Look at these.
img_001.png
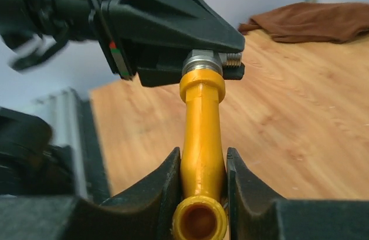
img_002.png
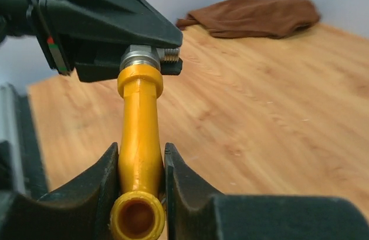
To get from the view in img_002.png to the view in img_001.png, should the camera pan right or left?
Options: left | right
left
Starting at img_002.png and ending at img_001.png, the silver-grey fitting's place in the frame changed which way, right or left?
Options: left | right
right
